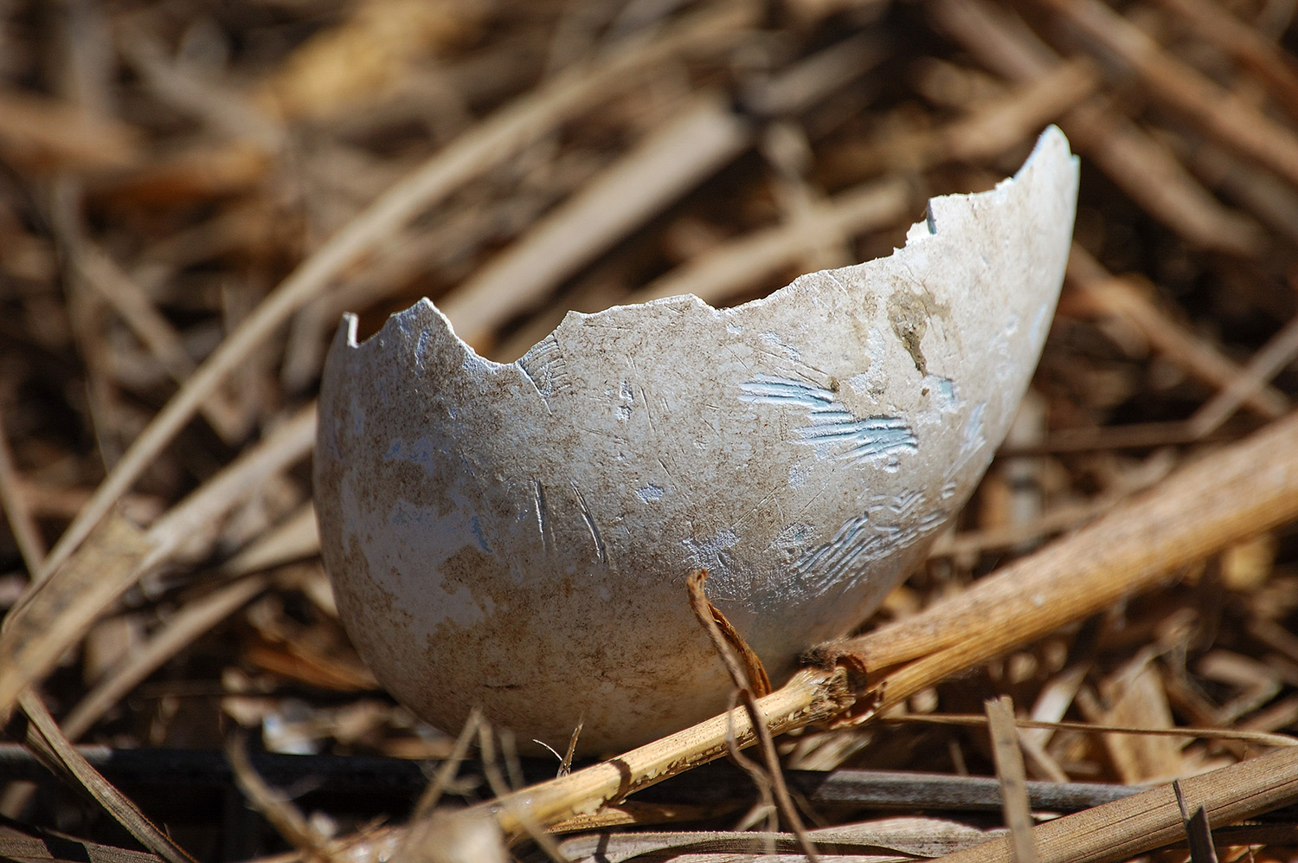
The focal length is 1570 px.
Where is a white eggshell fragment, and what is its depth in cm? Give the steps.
Location: (674, 471)
Edges: (342, 611), (1053, 311)
Span in the image = sqrt((1053 - 342)**2 + (611 - 311)**2) = 772 px
Real span ~ 5.6 cm
Distance = focal length * real span / span in the image = 1570 * 5.6 / 772 = 11.4 cm
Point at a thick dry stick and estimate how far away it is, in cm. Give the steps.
Location: (666, 754)
Edges: (413, 852), (849, 688)
Span in the image = sqrt((849 - 413)**2 + (852 - 688)**2) = 466 px
Real span ~ 3.2 cm
Distance = focal length * real span / span in the image = 1570 * 3.2 / 466 = 10.8 cm
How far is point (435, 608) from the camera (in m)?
0.115
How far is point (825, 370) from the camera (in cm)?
11.0
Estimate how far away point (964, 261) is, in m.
0.115
